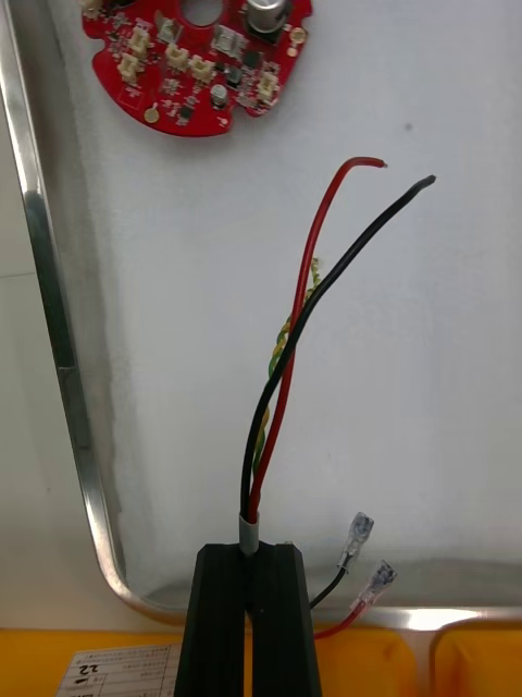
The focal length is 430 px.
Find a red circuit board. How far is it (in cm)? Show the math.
Position in the image: (136, 61)
Edges: (94, 68), (291, 68)
Span in the image = 291 - 94 = 197 px
True span ≈ 8.4 cm
Distance = focal length × true span / span in the image = 430 × 8.4 / 197 = 18.3 cm
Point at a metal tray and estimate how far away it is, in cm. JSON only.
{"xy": [44, 142], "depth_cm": 19.1}
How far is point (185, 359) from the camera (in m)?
0.21
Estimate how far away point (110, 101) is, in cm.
19.5
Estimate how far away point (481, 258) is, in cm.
18.9
